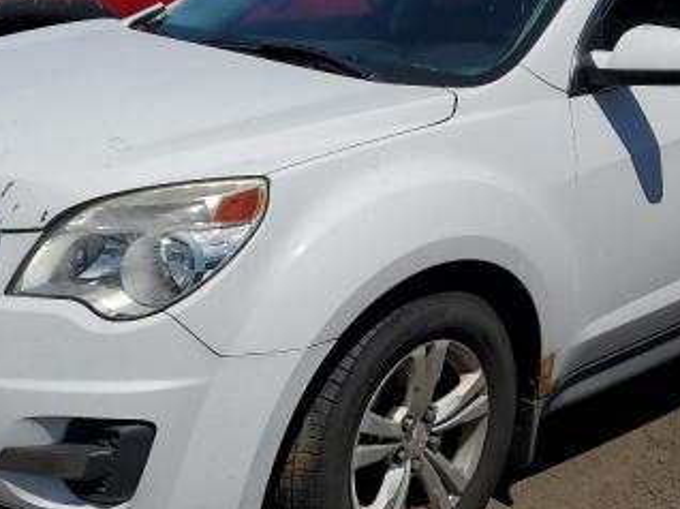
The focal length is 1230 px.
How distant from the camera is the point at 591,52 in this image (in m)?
3.46

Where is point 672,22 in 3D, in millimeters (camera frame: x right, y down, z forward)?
(1060, -740, 3893)

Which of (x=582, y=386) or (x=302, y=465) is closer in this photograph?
(x=302, y=465)

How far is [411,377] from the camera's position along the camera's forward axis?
9.86ft

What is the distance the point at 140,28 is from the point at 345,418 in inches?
73.6

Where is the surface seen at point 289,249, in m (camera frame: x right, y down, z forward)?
(-0.11, -0.01, 2.66)

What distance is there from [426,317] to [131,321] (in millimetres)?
755

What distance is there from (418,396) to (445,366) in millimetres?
156

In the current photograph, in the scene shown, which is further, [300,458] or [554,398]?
[554,398]

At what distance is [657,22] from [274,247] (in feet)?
5.83

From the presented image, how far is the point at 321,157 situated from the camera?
2.79 metres

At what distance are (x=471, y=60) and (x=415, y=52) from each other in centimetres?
18

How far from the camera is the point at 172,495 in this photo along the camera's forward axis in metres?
2.61

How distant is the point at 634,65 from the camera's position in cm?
334

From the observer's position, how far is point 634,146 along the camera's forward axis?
11.7 feet

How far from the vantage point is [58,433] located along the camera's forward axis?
8.49 ft

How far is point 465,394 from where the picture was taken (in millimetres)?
3170

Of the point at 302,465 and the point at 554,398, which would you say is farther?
the point at 554,398

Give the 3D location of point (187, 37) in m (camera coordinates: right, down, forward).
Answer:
(-0.48, -0.69, 3.90)

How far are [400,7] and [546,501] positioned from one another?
1590 millimetres

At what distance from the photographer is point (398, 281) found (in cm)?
284
